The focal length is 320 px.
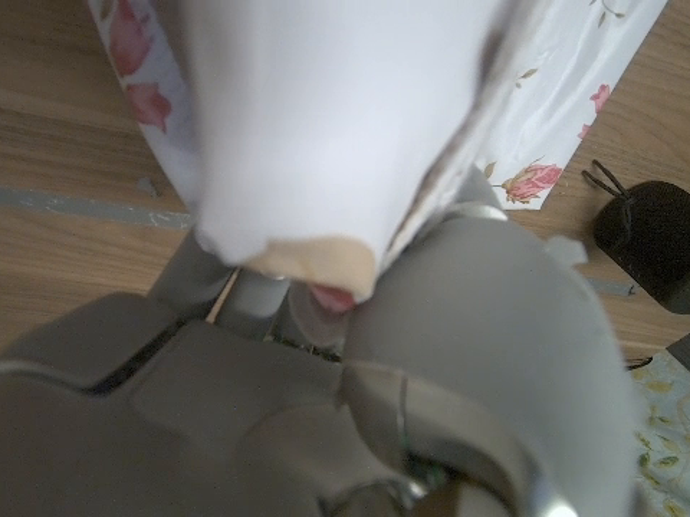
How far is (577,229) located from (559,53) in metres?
0.19

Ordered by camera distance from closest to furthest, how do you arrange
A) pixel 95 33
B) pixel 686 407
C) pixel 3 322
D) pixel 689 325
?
pixel 95 33 < pixel 3 322 < pixel 689 325 < pixel 686 407

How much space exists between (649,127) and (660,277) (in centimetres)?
12.6

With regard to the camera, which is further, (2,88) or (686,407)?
(686,407)

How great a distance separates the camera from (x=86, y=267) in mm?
300

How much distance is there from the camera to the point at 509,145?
29.3cm

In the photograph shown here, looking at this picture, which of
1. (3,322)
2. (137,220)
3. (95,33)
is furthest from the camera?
(3,322)

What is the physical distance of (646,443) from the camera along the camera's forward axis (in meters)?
0.64

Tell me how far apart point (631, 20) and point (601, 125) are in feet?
0.24

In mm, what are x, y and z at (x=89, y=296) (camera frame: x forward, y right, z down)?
(323, -283, 39)

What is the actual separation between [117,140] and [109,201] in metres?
0.06

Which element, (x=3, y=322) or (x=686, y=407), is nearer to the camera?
(x=3, y=322)

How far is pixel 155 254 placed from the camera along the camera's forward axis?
0.31 metres

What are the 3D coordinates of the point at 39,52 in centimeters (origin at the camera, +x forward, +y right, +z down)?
(19.6, -20.4, -12.7)

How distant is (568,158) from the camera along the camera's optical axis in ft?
1.07

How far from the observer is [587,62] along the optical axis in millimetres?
275

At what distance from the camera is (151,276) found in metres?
0.32

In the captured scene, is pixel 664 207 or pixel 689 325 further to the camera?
pixel 689 325

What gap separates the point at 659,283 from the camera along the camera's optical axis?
32.4cm

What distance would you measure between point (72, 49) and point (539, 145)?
36.9 centimetres

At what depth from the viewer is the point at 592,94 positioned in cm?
29.4

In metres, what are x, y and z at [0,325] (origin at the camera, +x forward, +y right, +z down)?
(0.323, -0.396, 0.071)

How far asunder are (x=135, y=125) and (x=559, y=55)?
0.32m
